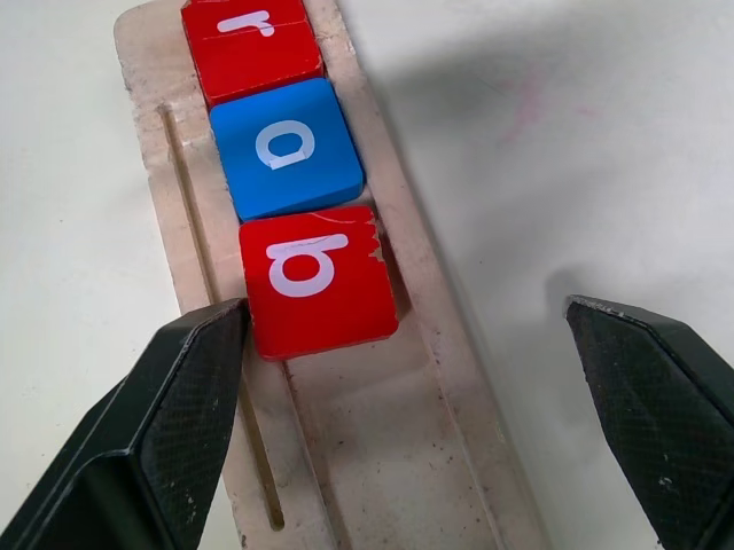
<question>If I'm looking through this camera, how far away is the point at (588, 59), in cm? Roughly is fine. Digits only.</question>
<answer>15</answer>
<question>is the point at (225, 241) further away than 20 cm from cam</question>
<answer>No</answer>
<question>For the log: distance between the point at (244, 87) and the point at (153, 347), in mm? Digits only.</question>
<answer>77</answer>
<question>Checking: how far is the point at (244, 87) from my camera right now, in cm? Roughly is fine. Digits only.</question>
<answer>12</answer>
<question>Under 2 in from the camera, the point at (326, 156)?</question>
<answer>No</answer>
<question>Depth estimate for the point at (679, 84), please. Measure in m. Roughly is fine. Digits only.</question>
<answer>0.14</answer>
